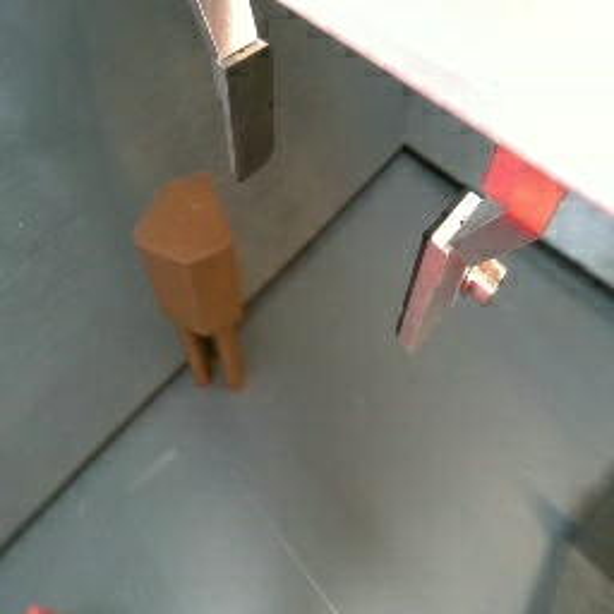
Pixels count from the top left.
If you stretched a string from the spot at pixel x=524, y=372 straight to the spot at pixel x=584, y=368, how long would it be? ~4.1cm
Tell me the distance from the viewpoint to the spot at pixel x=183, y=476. ~21.1cm
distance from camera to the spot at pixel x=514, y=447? ~22.1cm
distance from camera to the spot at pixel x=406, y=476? ~21.3cm
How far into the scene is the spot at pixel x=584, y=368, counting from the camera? ~24.5cm
